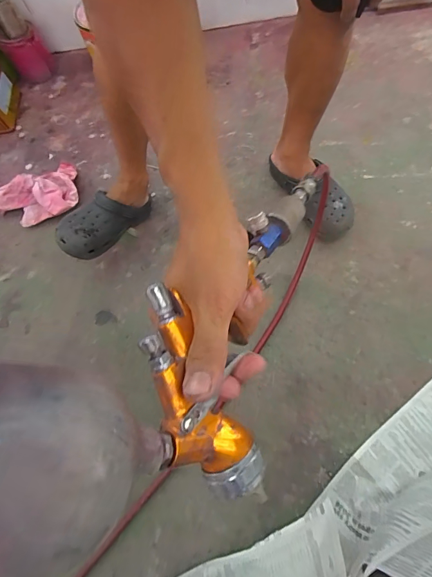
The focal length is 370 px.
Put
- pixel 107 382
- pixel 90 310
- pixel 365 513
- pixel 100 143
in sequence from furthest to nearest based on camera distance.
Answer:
pixel 100 143, pixel 90 310, pixel 365 513, pixel 107 382

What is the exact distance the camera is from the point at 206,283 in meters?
0.26

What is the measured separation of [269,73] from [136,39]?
0.90 m

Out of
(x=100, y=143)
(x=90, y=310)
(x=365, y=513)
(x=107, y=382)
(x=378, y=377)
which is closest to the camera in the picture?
(x=107, y=382)

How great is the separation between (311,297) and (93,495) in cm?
68.2

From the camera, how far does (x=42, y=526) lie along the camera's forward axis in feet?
0.52

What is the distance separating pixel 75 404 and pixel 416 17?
4.573ft

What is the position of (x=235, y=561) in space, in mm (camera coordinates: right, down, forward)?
(34, 411, 640)

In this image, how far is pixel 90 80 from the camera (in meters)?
1.01

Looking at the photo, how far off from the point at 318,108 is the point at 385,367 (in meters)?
0.52

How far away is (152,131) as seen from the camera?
0.907ft

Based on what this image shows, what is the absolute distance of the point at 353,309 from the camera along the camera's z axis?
775 mm

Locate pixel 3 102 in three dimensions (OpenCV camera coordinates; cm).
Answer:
(-57.2, -50.9, 97.4)

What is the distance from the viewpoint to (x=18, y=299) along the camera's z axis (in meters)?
0.89

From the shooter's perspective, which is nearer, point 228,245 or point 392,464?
point 228,245

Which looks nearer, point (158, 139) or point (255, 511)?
point (158, 139)

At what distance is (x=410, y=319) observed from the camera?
0.76 metres

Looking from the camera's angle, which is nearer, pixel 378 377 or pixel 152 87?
pixel 152 87

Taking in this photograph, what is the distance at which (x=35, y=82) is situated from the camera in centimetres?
105.8

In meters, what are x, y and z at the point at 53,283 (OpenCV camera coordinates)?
(-0.371, -0.020, 0.885)

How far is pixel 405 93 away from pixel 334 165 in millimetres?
322

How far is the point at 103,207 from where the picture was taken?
2.547 feet

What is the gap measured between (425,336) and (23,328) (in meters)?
0.85
